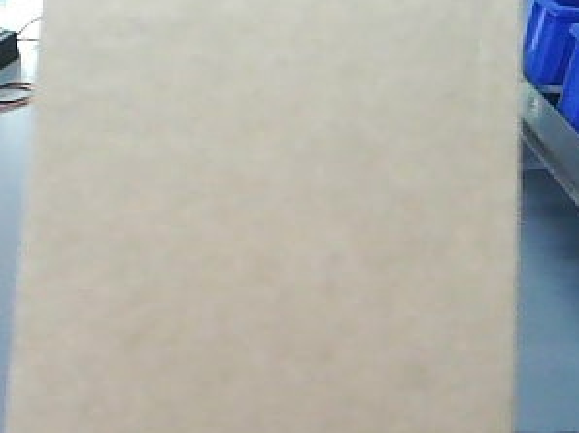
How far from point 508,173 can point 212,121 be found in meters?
0.03

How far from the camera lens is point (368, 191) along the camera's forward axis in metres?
0.09

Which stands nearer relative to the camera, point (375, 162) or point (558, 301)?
point (375, 162)

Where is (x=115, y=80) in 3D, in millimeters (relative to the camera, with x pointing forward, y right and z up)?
(87, -16, 12)

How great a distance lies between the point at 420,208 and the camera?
0.281 ft

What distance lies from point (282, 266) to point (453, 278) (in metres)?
0.01

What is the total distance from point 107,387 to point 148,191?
18 mm

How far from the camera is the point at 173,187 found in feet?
0.28

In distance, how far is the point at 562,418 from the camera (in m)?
1.65

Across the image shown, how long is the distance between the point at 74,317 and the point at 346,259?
0.96 inches

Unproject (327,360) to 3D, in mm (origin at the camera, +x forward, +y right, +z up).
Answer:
(83, 3, -12)

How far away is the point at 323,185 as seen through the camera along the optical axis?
0.09m

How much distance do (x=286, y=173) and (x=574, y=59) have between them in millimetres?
1863

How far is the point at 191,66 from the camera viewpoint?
3.44 inches

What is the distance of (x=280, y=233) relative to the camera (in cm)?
8.5

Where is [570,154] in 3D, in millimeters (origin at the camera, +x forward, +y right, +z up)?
(1756, 492, 109)

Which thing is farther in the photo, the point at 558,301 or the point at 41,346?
the point at 558,301

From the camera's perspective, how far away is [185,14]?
0.290 feet

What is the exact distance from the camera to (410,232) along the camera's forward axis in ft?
0.28

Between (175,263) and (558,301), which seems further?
(558,301)
